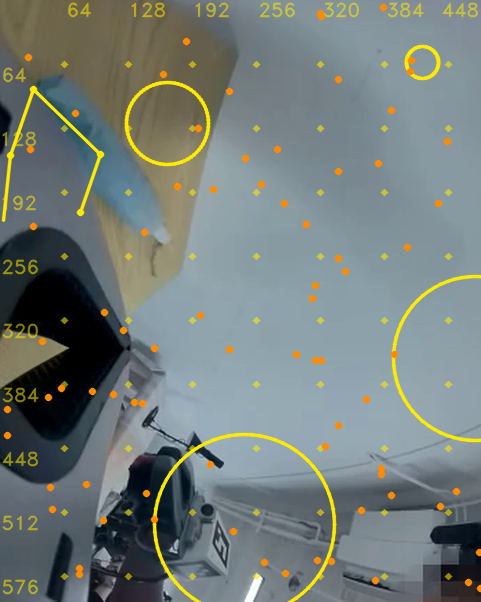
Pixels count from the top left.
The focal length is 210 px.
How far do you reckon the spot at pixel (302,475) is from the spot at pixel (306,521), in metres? 0.981 meters
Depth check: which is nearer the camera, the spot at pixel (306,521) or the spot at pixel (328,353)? the spot at pixel (328,353)
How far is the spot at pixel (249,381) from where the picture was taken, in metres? 0.920 meters
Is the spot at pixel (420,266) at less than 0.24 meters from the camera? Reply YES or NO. NO
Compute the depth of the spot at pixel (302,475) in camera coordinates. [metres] 1.535 meters
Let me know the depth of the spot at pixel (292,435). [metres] 1.092 meters
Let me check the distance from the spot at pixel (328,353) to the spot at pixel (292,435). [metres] 0.766 meters
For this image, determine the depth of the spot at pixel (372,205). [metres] 0.408 meters
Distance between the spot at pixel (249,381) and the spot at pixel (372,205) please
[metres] 0.812 meters
